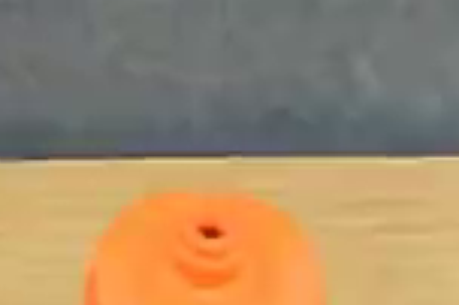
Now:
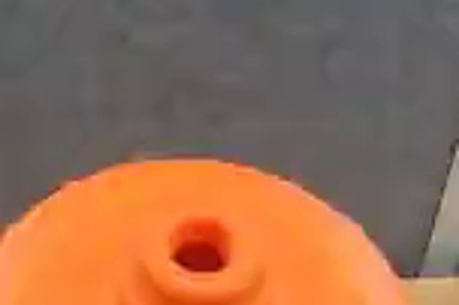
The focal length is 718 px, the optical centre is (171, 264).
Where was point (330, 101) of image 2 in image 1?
out of view
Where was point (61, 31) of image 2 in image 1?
out of view
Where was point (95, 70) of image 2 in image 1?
out of view
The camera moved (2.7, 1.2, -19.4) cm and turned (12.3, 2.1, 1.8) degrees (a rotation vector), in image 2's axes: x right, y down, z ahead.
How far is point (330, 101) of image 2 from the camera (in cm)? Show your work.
In image 1: out of view, so can't triangulate
Depth by eye ≈ 65.2 cm
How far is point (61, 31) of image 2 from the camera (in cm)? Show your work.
In image 1: out of view, so can't triangulate
Depth by eye ≈ 59.1 cm
